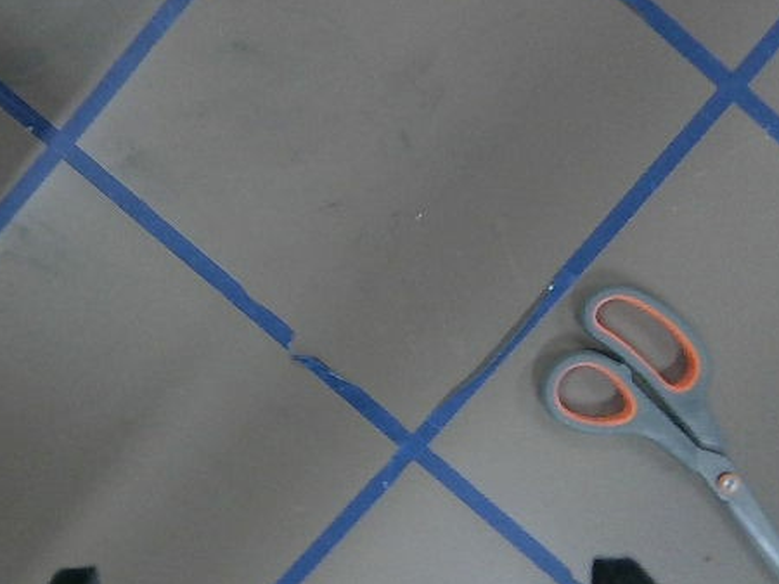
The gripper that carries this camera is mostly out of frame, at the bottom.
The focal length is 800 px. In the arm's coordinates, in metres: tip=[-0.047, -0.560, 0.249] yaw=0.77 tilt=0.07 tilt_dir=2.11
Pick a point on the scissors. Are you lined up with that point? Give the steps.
Scissors: at (660, 402)
Where the gripper would land: (301, 380)
Offset right in the picture: about 0.183 m
Offset up in the picture: about -0.014 m
Picture right, in the arm's axes = (cos(yaw), sin(yaw)) = (cos(0.77), sin(0.77)) = (0.718, 0.696)
Picture up, in the arm's axes = (-sin(yaw), cos(yaw)) = (-0.696, 0.718)
Move = offset right * picture right + offset up * picture up = 0.183 * (0.718, 0.696) + (-0.014) * (-0.696, 0.718) = (0.141, 0.117) m
Goal = tip + move = (-0.047, -0.560) + (0.141, 0.117) = (0.094, -0.443) m
Length of the move = sqrt(0.141^2 + 0.117^2) = 0.183 m
Lined up (within 0.02 m)? 0.183 >= 0.02, so no
